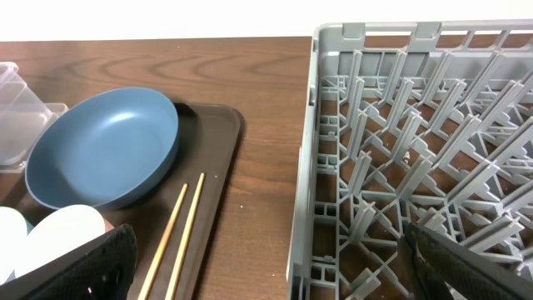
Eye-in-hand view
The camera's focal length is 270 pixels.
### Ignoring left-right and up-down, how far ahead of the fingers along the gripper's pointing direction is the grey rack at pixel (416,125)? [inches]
7.6

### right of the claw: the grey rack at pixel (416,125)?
Yes

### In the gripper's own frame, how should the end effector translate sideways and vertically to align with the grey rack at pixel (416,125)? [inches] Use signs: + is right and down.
(6.2, 0.9)

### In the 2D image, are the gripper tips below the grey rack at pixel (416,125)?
Yes

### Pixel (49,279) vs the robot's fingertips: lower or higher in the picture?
Lower

